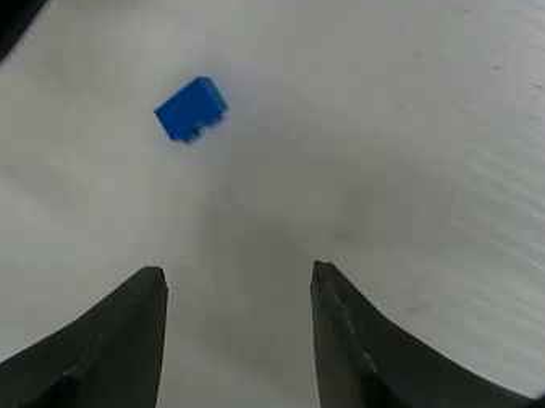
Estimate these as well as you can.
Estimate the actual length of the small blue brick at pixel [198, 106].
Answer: It's about 1.6 centimetres long.
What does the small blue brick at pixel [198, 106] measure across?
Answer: Probably around 1.1 centimetres.
